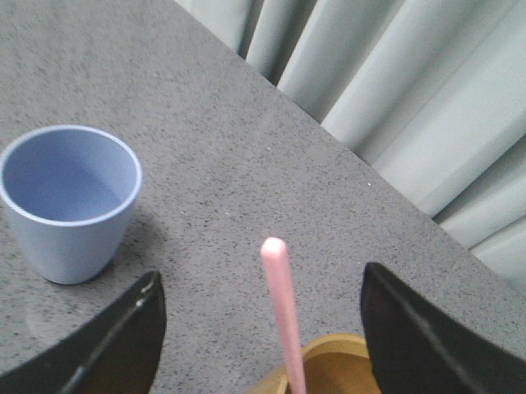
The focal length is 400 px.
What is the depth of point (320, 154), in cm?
50.2
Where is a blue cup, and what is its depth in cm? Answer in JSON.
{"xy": [71, 178], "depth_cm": 29.2}
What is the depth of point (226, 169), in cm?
43.3
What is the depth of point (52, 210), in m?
0.30
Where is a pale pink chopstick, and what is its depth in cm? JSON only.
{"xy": [274, 256], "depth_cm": 12.8}
